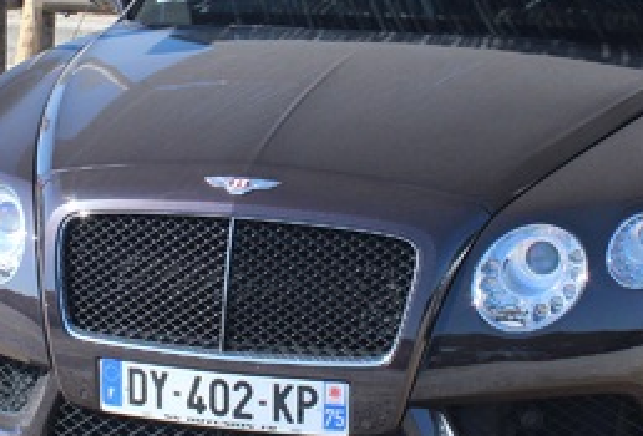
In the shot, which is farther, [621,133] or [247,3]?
[247,3]

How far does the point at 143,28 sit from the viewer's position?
5.66 meters

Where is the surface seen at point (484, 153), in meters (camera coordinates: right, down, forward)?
(0.39, -0.16, 4.37)

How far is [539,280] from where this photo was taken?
163 inches

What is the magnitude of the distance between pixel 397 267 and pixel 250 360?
15.6 inches

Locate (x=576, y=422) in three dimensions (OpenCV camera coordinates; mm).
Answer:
(578, 461, 4190)

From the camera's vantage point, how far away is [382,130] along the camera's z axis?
449cm

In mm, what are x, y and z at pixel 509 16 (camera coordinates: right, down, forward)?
(565, -606, 5465)

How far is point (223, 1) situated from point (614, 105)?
61.3 inches

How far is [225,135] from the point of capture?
4.47 meters

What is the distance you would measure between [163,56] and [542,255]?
1546 mm

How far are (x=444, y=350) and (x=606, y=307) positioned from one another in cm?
38

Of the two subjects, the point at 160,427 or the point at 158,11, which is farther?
the point at 158,11

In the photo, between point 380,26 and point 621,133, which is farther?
point 380,26

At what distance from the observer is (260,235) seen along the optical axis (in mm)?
4188

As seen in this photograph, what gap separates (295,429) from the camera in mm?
4139

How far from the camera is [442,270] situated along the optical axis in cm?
408

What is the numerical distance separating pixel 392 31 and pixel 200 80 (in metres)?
0.77

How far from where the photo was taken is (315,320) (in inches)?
163

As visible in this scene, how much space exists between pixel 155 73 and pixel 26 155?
23.8 inches

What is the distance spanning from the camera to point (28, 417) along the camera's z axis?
14.3ft
